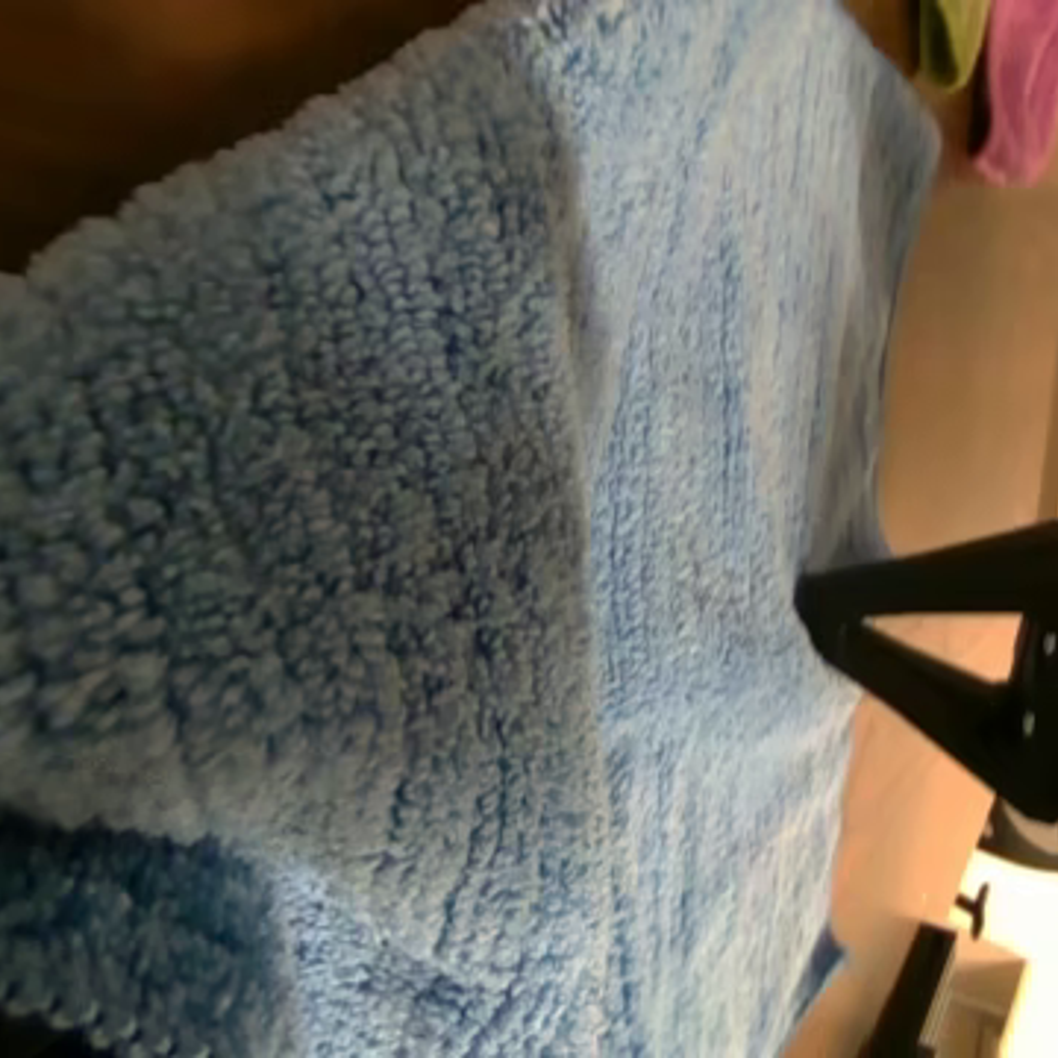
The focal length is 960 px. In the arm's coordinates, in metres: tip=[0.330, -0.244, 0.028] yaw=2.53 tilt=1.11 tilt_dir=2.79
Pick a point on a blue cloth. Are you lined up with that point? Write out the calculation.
Blue cloth: at (274, 706)
Going straight down, the gripper lands at: (395, 797)
Gap right in the picture ≈ -0.016 m
Gap up in the picture ≈ 0.017 m
Picture right, in the arm's axes = (cos(yaw), sin(yaw)) = (cos(2.53), sin(2.53)) = (-0.819, 0.574)
Picture up, in the arm's axes = (-sin(yaw), cos(yaw)) = (-0.574, -0.819)
Move = gap right × picture right + gap up × picture up = -0.016 × (-0.819, 0.574) + 0.017 × (-0.574, -0.819) = (0.003, -0.023) m
New position = tip + move = (0.330, -0.244) + (0.003, -0.023) = (0.333, -0.267) m
Distance to move = √(0.003² + (-0.023)²) = 0.023 m
Lined up (within 0.02 m)? 0.023 ≥ 0.02, so no
